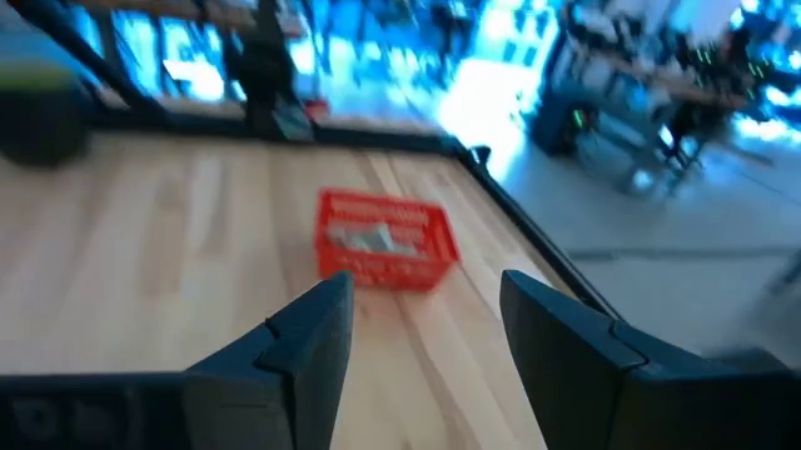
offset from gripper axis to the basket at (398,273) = left by 1.0 centimeters, down by 13.9 centimeters
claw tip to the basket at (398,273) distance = 31.0 centimeters
